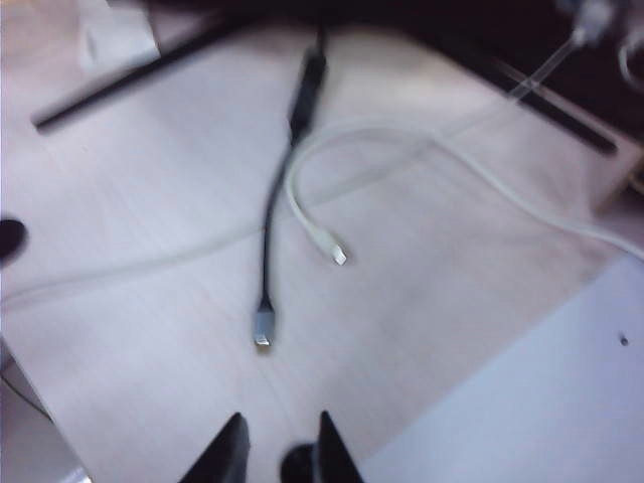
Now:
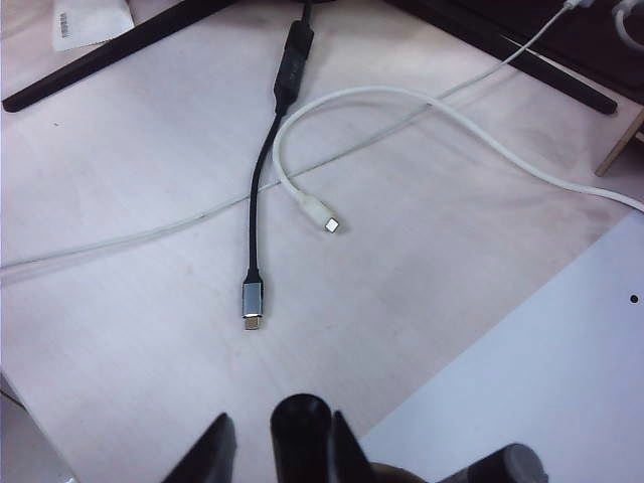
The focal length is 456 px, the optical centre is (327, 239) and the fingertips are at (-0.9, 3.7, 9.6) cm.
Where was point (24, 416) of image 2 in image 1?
[49, 425]
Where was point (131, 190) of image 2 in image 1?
[153, 215]
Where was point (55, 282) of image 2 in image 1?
[82, 302]
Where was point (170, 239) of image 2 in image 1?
[188, 264]
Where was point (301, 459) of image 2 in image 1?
out of view
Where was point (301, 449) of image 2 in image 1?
out of view
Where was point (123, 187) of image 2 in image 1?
[145, 212]
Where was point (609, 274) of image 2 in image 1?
[601, 315]
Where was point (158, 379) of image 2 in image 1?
[172, 396]
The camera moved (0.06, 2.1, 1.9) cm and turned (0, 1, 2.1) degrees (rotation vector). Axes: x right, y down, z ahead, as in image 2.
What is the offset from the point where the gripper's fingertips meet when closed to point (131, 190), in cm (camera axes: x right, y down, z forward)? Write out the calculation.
Match in image 1: (153, 215)
Lens distortion: small
Corrected for the turn = (153, 215) rotated by (0, -1, -2.1) degrees = (143, 221)
Parallax in y = 221 - 190 = 31 px
Pixels from centre = 221 - 239 = -18 px
Depth = (focal length * move down - pixels from centre * move ahead) / parallax = (456 * 2.1 - (-18) * 1.9) / 31 = (957.6 - (-34.2)) / 31 = 991.8 / 31 = 32.0 cm
Right of the camera = (x - centre x) * depth / focal length = (131 - 327) * 32.0 / 456 = -13.8 cm
Down from the camera = (y - centre y) * depth / focal length = (190 - 239) * 32.0 / 456 = -3.4 cm
From the fingertips = (right, down, depth) - fingertips = (-13.8, -3.4, 32.0) - (-0.9, 3.7, 9.6) = (-12.9, -7.1, 22.4) cm
Between the fingers? no
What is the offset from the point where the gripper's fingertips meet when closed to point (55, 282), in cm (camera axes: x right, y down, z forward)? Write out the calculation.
Match in image 1: (82, 302)
Lens distortion: small
Corrected for the turn = (82, 302) rotated by (0, -1, -2.1) degrees = (74, 312)
Parallax in y = 312 - 282 = 30 px
Pixels from centre = 312 - 239 = 73 px
Depth = (focal length * move down - pixels from centre * move ahead) / parallax = (456 * 2.1 - 73 * 1.9) / 30 = (957.6 - 138.7) / 30 = 818.9 / 30 = 27.3 cm
Right of the camera ≈ -16.1 cm
Down from the camera ≈ 2.5 cm
From the fingertips = (right, down, depth) - fingertips = (-16.1, 2.5, 27.3) - (-0.9, 3.7, 9.6) = (-15.2, -1.2, 17.7) cm
Between the fingers? no
